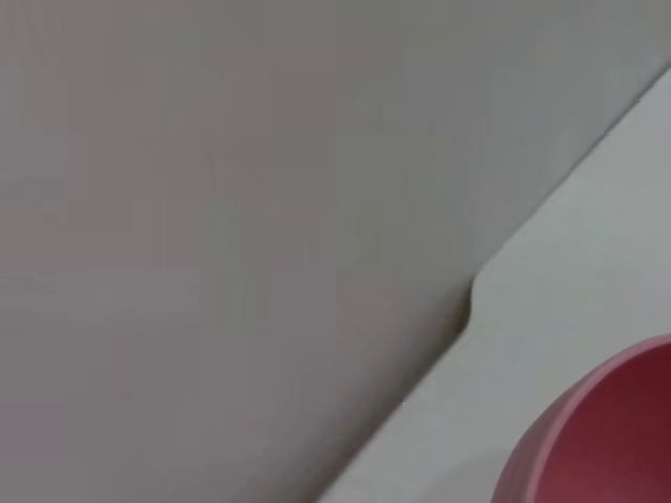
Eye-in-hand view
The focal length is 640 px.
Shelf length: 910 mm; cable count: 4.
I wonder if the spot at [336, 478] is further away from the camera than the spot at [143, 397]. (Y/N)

Y

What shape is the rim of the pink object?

Curved, like part of a circle.

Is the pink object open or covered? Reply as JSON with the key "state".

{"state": "open"}

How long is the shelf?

The shelf is 910 mm long.

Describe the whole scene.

A plain grey surface fills the upper left, meeting a pale white surface along a diagonal edge with a small notch in it. Part of a pink, rounded, open container is visible in the bottom right corner.

